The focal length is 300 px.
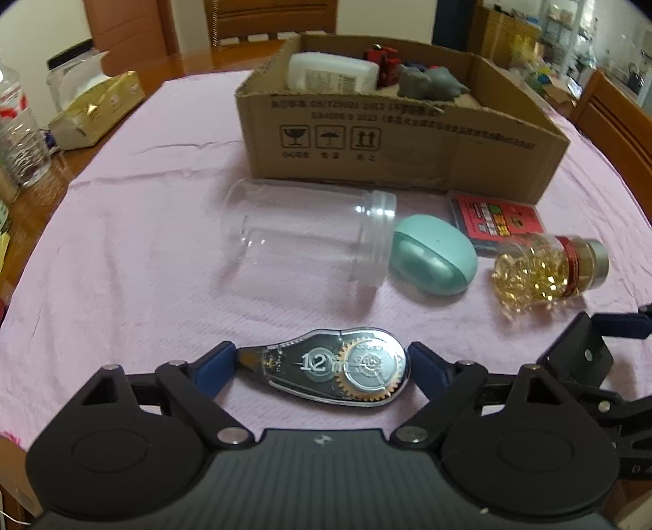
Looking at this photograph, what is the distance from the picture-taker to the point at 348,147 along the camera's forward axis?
19.5cm

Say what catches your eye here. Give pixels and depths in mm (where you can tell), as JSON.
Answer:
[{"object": "open cardboard box", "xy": [407, 162], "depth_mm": 200}, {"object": "teal case", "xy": [431, 261], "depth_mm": 164}, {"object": "red card pack", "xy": [496, 215], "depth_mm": 200}, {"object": "clear jar", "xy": [301, 236]}, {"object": "clear correction tape", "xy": [334, 371]}, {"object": "tissue pack", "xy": [97, 109], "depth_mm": 270}]

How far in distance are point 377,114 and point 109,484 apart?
0.209 meters

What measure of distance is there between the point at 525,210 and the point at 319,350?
0.200m

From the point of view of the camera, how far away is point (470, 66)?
1.012 feet

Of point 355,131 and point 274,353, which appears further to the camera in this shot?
point 355,131

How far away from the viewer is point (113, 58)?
1.006 meters

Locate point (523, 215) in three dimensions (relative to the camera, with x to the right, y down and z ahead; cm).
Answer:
(16.2, -4.8, 20.2)

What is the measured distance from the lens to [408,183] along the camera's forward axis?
21.7 centimetres

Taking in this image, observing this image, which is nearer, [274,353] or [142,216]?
[274,353]

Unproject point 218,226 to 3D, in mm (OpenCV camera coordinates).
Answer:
(-73, -34, 203)

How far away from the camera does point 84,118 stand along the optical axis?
0.257m

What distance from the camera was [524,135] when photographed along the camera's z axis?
16.3 cm

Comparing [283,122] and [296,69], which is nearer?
[283,122]

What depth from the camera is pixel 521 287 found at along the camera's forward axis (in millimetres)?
156

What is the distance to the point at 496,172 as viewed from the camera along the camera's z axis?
19.3 centimetres

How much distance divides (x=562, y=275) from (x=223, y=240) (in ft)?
0.713

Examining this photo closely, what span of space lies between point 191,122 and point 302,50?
0.574ft
